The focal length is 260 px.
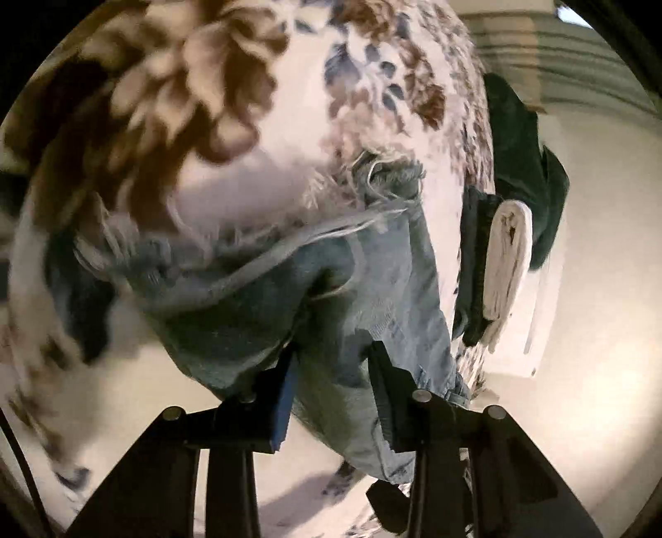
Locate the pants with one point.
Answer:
(351, 290)

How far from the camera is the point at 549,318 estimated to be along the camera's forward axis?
1239mm

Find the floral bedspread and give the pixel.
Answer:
(207, 103)

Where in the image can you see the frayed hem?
(372, 182)

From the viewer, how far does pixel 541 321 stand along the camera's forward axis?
1.276m

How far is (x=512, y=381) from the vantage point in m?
1.440
